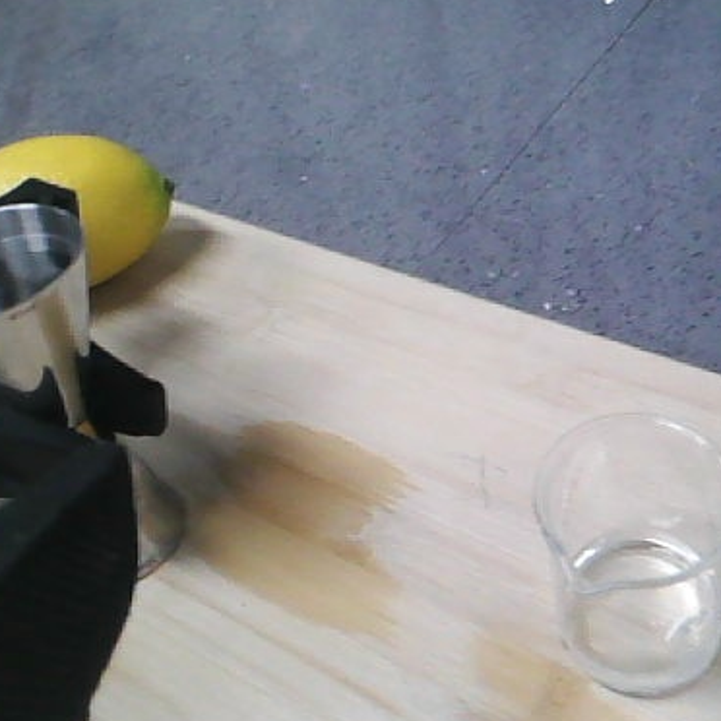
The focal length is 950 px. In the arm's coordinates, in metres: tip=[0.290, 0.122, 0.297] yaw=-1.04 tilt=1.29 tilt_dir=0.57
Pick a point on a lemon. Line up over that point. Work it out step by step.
Lemon: pixel (123, 188)
Where the gripper would land: below the image
Error right in the image ≈ -0.154 m
Error up in the image ≈ 0.249 m
Image right, in the arm's axes = (cos(yaw), sin(yaw)) = (cos(-1.04), sin(-1.04)) = (0.506, -0.862)
Image up, in the arm's axes = (-sin(yaw), cos(yaw)) = (0.862, 0.506)
Move = error right · image right + error up · image up = -0.154 · (0.506, -0.862) + 0.249 · (0.862, 0.506) = (0.137, 0.259) m
New position = tip + move = (0.290, 0.122) + (0.137, 0.259) = (0.427, 0.381) m
Length of the move = √(0.137² + 0.259²) = 0.293 m
Lined up to begin with (within 0.02 m)? 0.293 ≥ 0.02, so no
